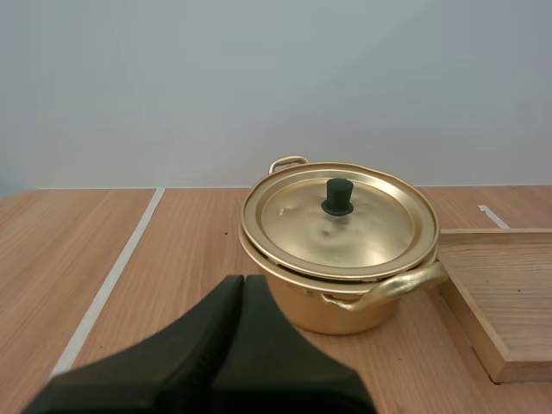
Which is nearer to the camera, would you say: the surface at x=288, y=272 or the surface at x=320, y=111?
a) the surface at x=320, y=111
b) the surface at x=288, y=272
b
For my depth test, please say which of the surface at x=135, y=113 and the surface at x=230, y=272 is the farther object.
a) the surface at x=135, y=113
b) the surface at x=230, y=272
a
How far away from the viewer does the surface at x=526, y=326 sit?
a) 51.5 inches
b) 18.0 inches
c) 10.7 inches
d) 30.5 inches
c
